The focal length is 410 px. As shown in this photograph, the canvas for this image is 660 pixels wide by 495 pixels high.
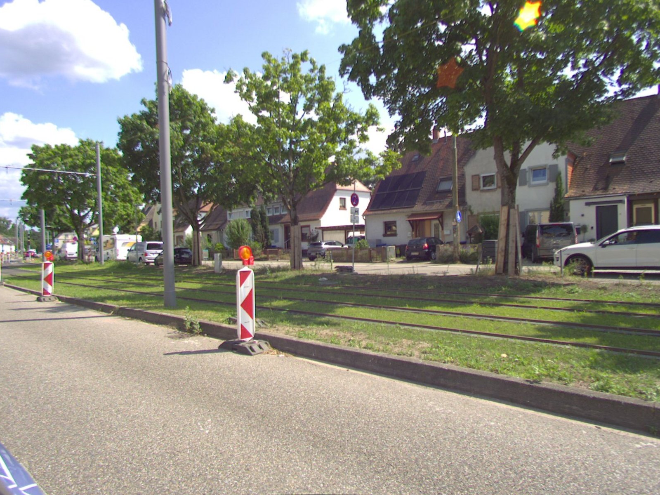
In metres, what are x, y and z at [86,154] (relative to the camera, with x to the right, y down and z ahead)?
(-24.92, -9.23, 41.61)

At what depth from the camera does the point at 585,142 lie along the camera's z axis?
14457mm

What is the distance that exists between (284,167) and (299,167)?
867 mm

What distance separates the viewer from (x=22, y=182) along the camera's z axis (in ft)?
139

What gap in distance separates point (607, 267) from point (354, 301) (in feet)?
32.4

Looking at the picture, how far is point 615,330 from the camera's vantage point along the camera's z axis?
262 inches

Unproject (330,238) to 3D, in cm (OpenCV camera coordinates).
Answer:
(5, -85, 3868)

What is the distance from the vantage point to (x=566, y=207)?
80.9 ft

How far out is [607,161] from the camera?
2450 centimetres

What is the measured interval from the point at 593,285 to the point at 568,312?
403cm

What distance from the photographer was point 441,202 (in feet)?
98.5

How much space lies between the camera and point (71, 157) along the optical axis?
40805 mm

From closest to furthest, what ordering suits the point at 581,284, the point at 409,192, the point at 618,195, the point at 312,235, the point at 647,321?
the point at 647,321 → the point at 581,284 → the point at 618,195 → the point at 409,192 → the point at 312,235

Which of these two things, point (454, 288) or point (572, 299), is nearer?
point (572, 299)

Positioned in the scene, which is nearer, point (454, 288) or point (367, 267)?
point (454, 288)

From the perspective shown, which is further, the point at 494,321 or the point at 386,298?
the point at 386,298

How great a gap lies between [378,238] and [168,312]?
25.4 meters

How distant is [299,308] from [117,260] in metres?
32.5

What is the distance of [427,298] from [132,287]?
12.5 m

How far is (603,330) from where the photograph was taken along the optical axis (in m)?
6.71

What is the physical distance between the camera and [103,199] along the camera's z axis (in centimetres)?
4088

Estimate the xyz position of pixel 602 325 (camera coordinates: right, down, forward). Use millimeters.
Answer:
(4687, 1302, 7194)

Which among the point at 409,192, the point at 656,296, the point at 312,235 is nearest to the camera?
the point at 656,296
